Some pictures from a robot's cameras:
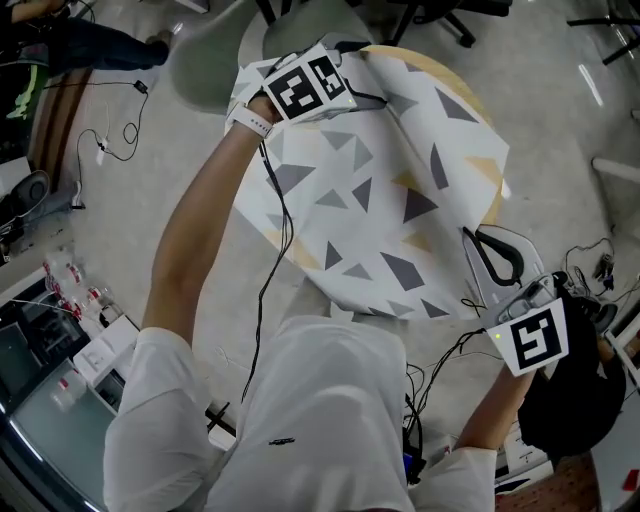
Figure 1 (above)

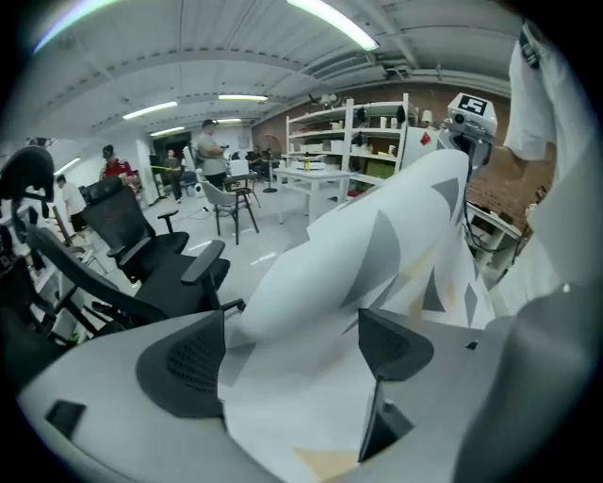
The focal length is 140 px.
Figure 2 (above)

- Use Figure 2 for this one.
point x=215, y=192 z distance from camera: 1.3 m
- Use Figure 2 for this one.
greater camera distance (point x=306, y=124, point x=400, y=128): Point x=306, y=124
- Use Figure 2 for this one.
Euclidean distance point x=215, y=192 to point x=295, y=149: 2.8 m
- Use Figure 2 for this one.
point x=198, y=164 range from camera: 1.8 m
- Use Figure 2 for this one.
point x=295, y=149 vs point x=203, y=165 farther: Point x=295, y=149
